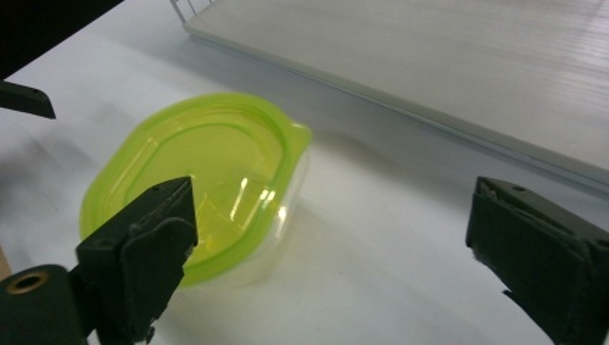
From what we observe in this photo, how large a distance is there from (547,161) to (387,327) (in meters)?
0.119

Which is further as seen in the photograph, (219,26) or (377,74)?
(219,26)

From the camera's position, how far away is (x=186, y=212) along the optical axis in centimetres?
8.6

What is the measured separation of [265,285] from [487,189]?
4.97 inches

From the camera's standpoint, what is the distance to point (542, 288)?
68 mm

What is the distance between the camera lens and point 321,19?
0.275 meters

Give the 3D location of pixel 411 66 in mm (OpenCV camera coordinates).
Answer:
(74, -73, 216)

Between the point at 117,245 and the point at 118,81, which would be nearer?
the point at 117,245

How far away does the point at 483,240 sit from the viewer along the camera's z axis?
0.086m

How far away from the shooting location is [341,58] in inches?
9.38

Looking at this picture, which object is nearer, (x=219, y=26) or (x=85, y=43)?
(x=219, y=26)

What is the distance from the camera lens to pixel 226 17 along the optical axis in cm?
31.8

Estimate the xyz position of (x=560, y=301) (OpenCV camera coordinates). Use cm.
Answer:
(5.2, 2.6, 6.3)

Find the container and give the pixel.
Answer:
[207,178]

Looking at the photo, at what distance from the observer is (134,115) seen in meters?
0.286

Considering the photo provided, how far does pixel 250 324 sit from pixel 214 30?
0.270 m

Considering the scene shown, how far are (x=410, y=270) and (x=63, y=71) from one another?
0.436 m

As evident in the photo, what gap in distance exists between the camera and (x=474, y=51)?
21.0 centimetres
